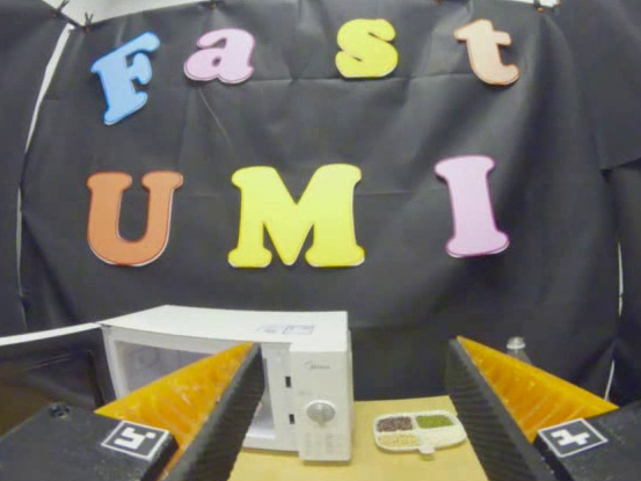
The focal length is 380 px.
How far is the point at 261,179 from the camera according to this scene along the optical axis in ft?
3.209

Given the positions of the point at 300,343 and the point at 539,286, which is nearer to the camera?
the point at 300,343

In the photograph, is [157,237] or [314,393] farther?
[157,237]

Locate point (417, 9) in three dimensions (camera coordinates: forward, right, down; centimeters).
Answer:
(97.8, 32.0, -86.5)

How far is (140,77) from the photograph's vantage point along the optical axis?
986mm

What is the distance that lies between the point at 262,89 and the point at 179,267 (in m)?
0.623

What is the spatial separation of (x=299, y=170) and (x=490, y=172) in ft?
1.690

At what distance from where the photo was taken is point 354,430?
25.35 inches

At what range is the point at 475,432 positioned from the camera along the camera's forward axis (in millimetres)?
106

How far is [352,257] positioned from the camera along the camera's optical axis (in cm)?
92.9

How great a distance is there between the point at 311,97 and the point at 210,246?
551mm

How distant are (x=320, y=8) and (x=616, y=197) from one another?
1.149 m

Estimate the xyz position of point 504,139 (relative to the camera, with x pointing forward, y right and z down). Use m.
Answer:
(0.887, 0.504, -0.303)

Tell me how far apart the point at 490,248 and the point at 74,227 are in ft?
3.877

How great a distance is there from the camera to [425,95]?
94.1 cm

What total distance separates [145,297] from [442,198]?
33.82 inches

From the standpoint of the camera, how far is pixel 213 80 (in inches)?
39.57

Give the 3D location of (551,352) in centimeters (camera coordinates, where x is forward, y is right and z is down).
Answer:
(83.7, 62.3, 37.5)

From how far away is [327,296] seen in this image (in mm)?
928

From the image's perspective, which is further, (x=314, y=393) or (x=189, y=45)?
(x=189, y=45)

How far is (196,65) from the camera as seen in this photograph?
0.999 meters
